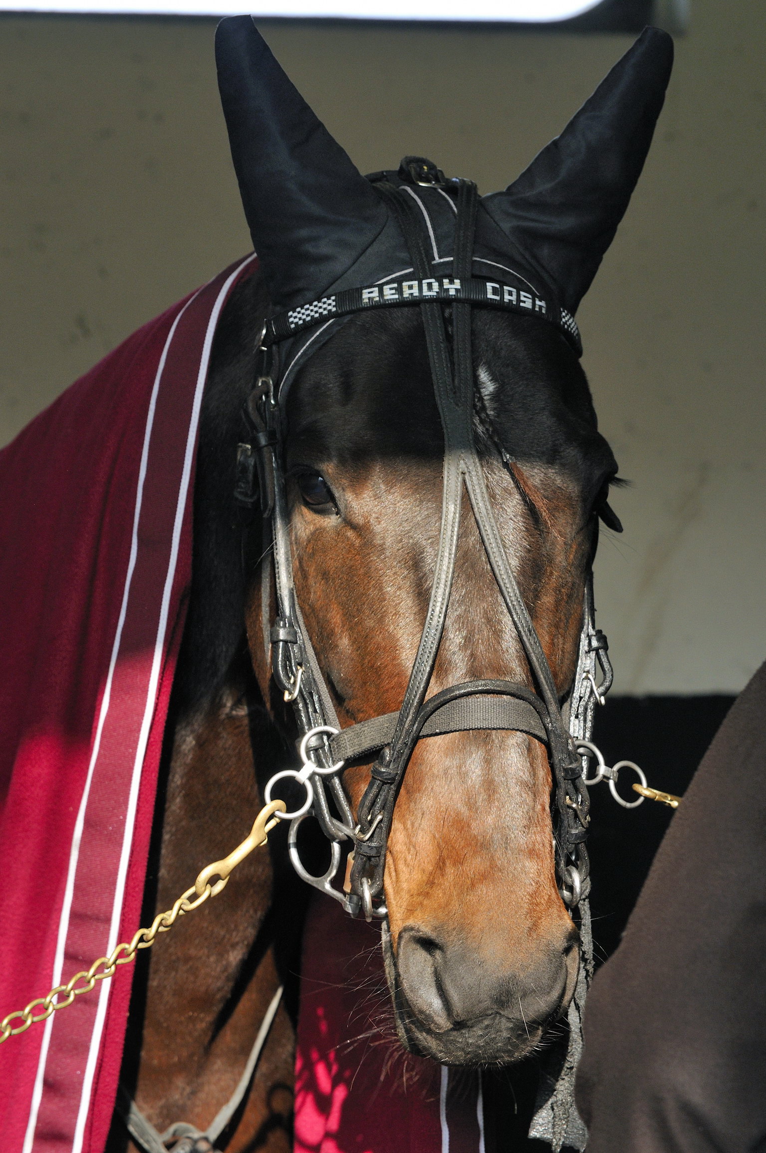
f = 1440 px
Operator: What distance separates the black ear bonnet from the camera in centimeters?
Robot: 98.9 centimeters.
